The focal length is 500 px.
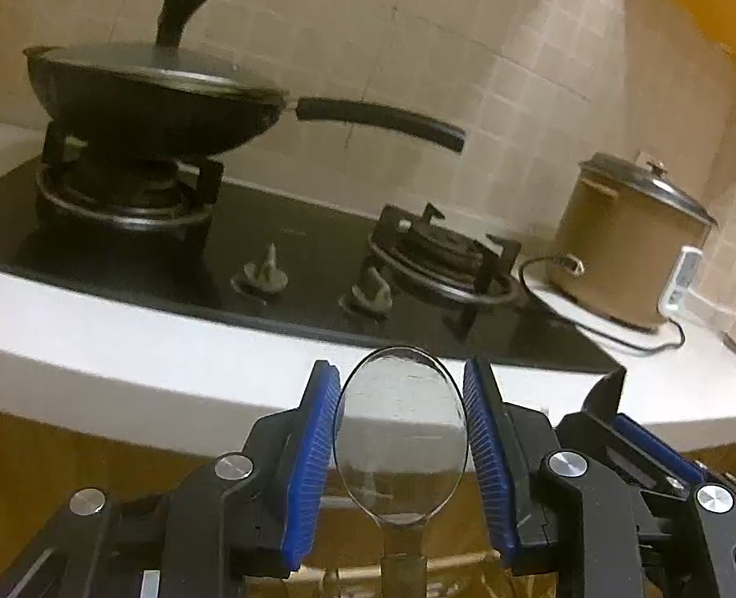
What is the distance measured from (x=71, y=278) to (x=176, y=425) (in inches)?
5.69

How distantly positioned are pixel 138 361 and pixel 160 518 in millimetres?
236

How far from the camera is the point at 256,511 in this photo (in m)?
0.077

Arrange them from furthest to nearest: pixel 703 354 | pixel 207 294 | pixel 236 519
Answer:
pixel 703 354 > pixel 207 294 > pixel 236 519

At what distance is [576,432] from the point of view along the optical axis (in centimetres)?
18.0

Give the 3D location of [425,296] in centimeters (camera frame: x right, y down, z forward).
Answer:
(6.4, -0.2, 54.5)

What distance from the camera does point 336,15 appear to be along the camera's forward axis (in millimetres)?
720

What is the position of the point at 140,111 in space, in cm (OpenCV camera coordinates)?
(-20.1, -15.8, 37.7)

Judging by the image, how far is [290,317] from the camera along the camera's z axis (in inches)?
15.48

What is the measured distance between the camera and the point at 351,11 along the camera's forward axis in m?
0.722

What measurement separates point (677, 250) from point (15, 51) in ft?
3.718

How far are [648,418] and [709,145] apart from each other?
101.3cm

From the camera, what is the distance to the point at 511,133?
2.930ft

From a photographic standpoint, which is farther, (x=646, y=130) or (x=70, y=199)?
(x=646, y=130)

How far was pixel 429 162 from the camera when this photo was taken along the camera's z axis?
87.9 centimetres

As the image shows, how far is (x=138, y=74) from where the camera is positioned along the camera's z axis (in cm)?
34.6

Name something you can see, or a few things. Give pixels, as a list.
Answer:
- clear spoon [402,443]

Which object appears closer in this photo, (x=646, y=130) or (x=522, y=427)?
(x=522, y=427)
